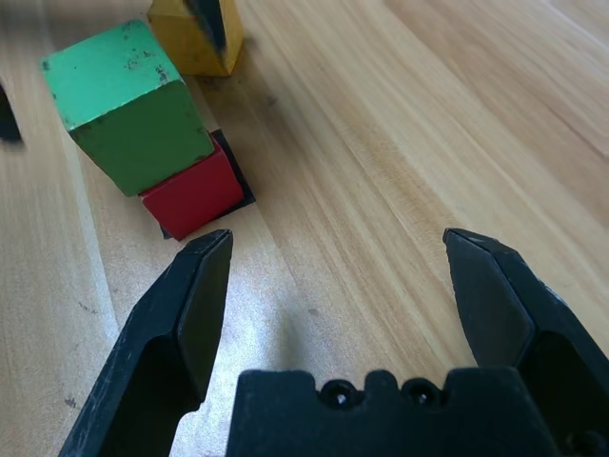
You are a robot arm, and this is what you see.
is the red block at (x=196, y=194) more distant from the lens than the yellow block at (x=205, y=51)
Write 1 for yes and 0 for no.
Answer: 0
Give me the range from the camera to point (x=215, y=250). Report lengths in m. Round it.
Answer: 0.11
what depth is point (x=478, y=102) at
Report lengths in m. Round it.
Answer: 0.22
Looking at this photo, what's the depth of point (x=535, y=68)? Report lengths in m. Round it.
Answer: 0.23
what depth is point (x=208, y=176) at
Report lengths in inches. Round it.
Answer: 7
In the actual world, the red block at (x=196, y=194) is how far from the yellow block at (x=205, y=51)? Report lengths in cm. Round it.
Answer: 11
